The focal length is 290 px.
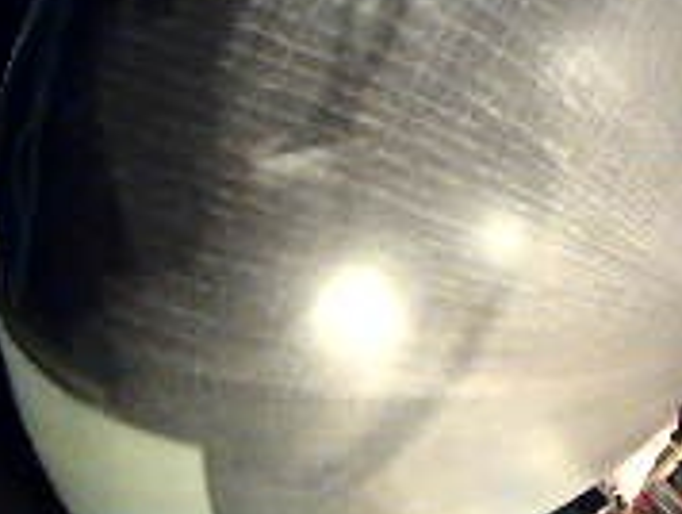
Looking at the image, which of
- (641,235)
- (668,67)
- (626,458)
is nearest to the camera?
(668,67)

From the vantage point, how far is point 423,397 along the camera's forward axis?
87mm

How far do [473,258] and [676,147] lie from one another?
92mm

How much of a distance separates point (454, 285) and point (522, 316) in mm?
29

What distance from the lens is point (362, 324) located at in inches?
2.86

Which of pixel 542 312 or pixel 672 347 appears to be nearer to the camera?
pixel 542 312

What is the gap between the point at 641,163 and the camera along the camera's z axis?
5.2 cm

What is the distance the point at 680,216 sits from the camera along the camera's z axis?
0.060 m

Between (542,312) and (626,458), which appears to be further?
(626,458)

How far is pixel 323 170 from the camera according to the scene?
0.058 meters

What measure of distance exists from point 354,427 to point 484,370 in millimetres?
46

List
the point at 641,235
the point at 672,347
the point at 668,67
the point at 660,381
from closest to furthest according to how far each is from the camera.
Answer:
the point at 668,67, the point at 641,235, the point at 672,347, the point at 660,381

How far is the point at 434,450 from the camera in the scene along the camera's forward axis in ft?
0.337

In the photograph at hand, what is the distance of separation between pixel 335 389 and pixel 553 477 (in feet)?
0.707

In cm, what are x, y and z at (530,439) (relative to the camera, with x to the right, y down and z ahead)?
(8.2, 9.8, 11.3)

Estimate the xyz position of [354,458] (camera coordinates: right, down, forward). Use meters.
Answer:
(-0.003, 0.072, 0.100)

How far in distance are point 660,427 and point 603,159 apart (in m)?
0.496

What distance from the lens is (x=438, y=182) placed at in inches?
2.28

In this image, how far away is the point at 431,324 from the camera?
0.074 m

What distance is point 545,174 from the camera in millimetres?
56

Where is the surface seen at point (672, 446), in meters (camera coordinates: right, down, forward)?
(1.705, 1.331, 0.762)

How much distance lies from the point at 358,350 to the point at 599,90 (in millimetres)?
95

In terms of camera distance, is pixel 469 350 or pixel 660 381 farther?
pixel 660 381
